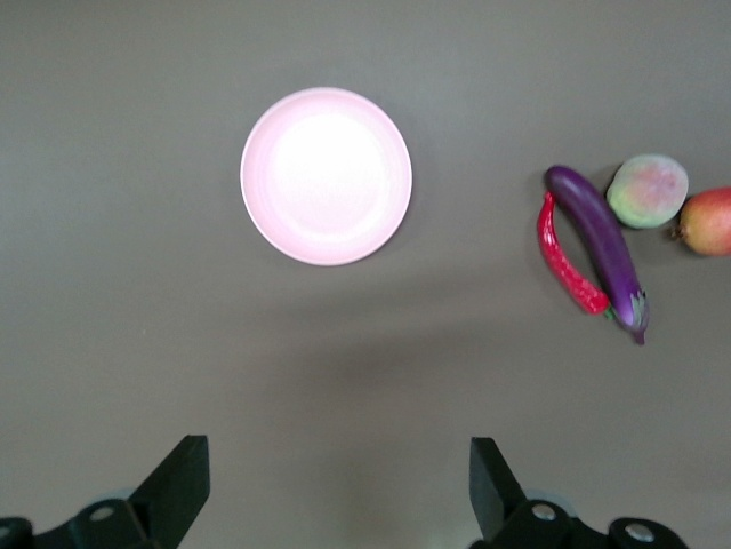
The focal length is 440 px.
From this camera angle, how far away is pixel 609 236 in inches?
19.68

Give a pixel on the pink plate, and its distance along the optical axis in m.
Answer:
(327, 175), 0.520 m

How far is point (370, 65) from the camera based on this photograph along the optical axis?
50.1 centimetres

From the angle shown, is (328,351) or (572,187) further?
(328,351)

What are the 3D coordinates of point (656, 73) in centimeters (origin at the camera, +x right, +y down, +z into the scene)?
(32.4, -23.2, 49.6)

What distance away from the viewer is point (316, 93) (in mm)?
490

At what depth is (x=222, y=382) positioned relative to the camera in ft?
1.911

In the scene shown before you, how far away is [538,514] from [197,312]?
53.0 cm

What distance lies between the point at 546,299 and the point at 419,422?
229 mm

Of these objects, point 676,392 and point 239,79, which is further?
point 676,392

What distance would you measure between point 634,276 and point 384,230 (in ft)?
0.977

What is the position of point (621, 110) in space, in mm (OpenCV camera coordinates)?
(291, -194, 505)

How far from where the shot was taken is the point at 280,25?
0.496 metres

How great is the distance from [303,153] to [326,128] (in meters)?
0.039

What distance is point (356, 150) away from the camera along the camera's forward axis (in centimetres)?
51.2

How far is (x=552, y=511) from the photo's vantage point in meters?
0.103

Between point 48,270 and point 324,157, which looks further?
point 48,270

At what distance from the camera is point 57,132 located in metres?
0.525
